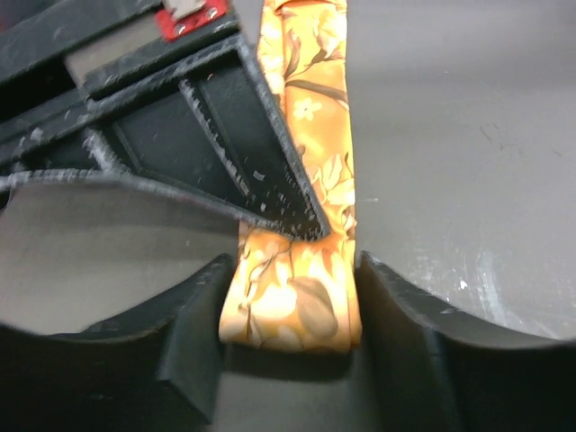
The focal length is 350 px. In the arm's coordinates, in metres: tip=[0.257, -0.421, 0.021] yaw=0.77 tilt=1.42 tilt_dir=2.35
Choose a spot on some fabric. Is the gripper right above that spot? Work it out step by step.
Fabric: pixel (291, 301)
Going straight down, the gripper lands at: (294, 261)
Gap right in the image ≈ 0.000 m
Gap up in the image ≈ -0.023 m
Image right, in the arm's axes = (cos(yaw), sin(yaw)) = (cos(0.77), sin(0.77)) = (0.718, 0.696)
Image up, in the arm's axes = (-sin(yaw), cos(yaw)) = (-0.696, 0.718)
Move = gap right * image right + gap up * image up = 0.000 * (0.718, 0.696) + (-0.023) * (-0.696, 0.718) = (0.016, -0.017) m
Target = tip + move = (0.257, -0.421) + (0.016, -0.017) = (0.273, -0.438) m
Length of the move = sqrt(0.016^2 + (-0.017)^2) = 0.023 m
Lined up (within 0.02 m)? 0.023 >= 0.02, so no
